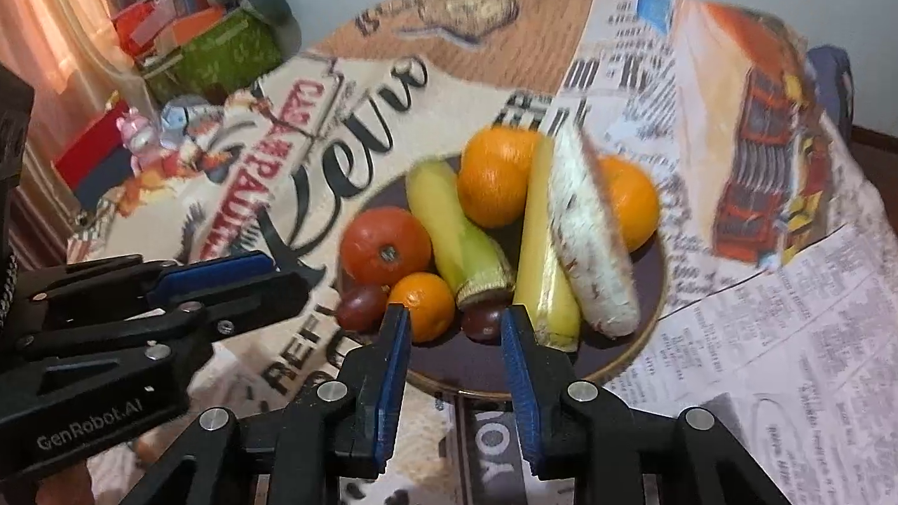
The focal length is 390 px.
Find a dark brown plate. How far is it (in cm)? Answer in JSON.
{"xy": [462, 364], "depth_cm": 17.9}
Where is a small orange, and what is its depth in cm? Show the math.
Location: (426, 296)
Opposite edges: (404, 276), (444, 331)
Span in pixels = √((444 - 404)² + (331 - 276)²) = 68 px
Physical span ≈ 3.3 cm
Distance from the camera = focal length × physical span / span in pixels = 390 × 3.3 / 68 = 18.9 cm
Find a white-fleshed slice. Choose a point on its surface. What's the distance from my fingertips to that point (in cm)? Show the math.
Where the fingertips would meet: pixel (455, 331), depth ≈ 12.9 cm
White-fleshed slice: pixel (592, 253), depth ≈ 14.7 cm
Forward = object depth - fingertip depth = 14.7 - 12.9 = 1.8 cm
Right of the fingertips ≈ 5.4 cm
Down from the fingertips ≈ -2.5 cm
Distance = √(forward² + right² + down²) = √(1.8² + 5.4² + (-2.5)²) = 6.2 cm
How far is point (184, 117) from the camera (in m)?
0.57
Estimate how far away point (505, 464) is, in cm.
15.4
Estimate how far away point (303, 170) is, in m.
0.31
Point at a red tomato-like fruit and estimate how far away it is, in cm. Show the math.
Location: (384, 244)
Opposite edges: (342, 265), (423, 226)
Span in pixels = √((423 - 342)² + (265 - 226)²) = 90 px
Physical span ≈ 4.6 cm
Distance from the camera = focal length × physical span / span in pixels = 390 × 4.6 / 90 = 19.9 cm
